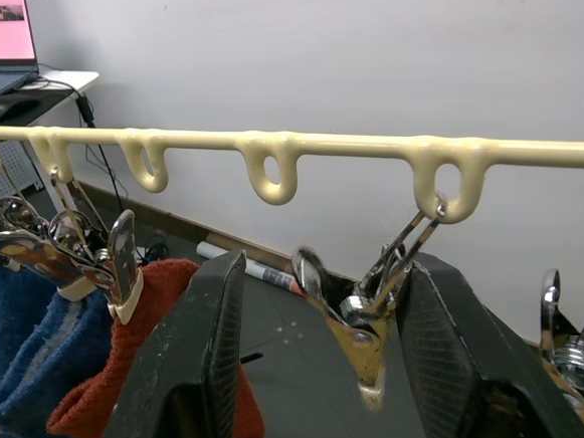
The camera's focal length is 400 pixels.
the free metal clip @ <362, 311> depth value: 9.7 cm
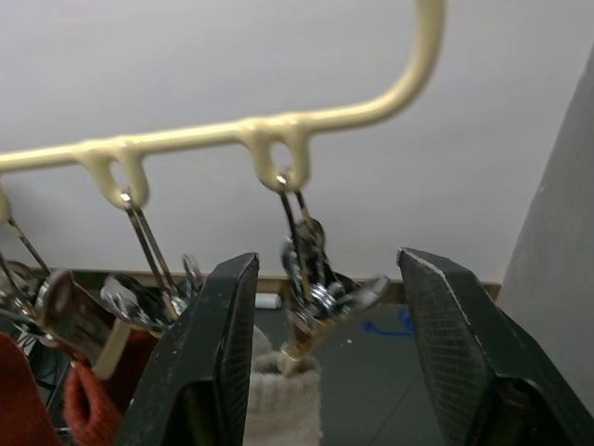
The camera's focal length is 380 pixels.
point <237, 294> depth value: 7.8 cm
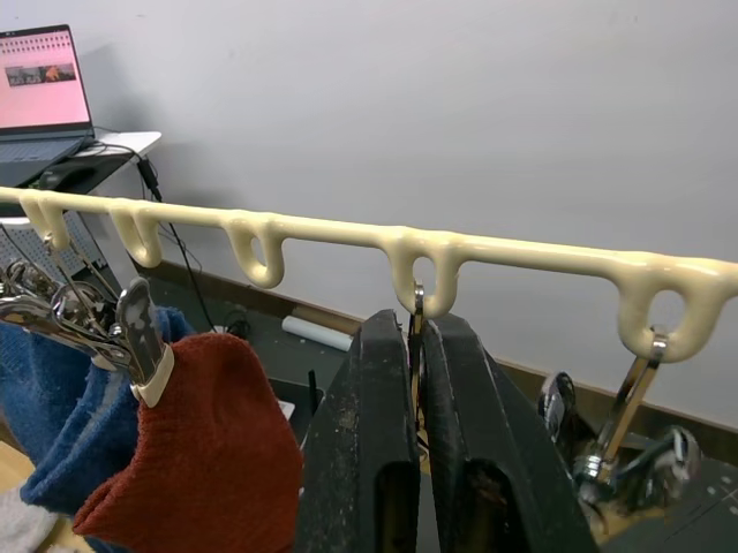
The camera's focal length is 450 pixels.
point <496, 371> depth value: 7.5 cm
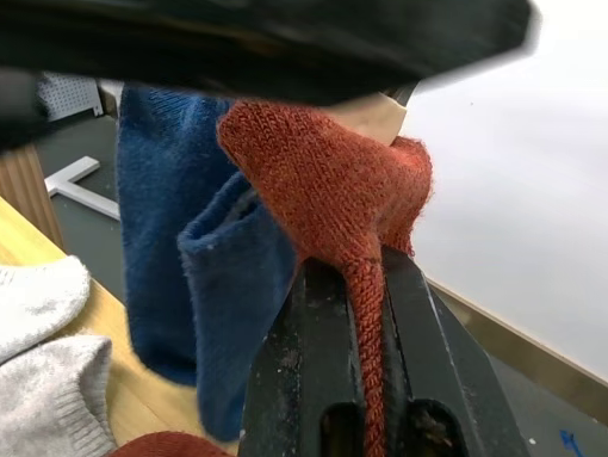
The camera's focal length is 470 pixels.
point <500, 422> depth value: 5.7 cm
